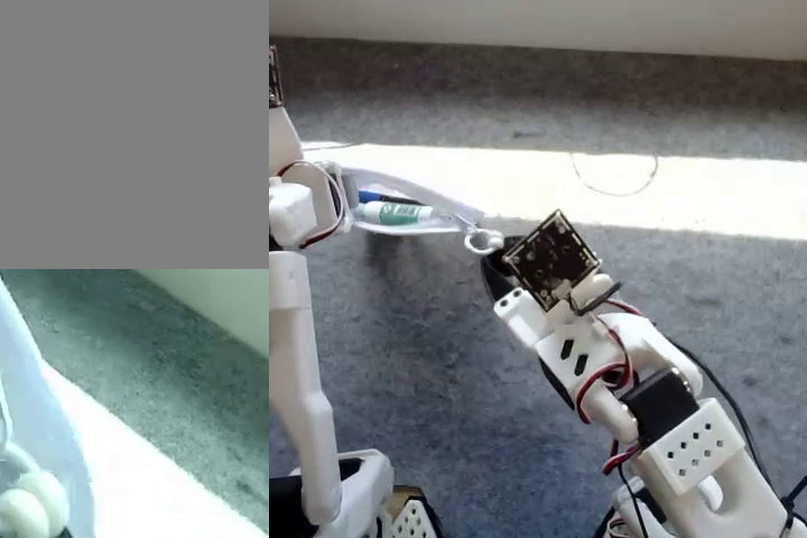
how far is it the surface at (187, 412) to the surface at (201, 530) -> Roughly 92 mm.
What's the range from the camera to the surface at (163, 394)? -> Roughly 412 mm.
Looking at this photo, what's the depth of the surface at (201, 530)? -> Roughly 341 mm.
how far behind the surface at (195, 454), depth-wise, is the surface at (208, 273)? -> Roughly 98 mm.
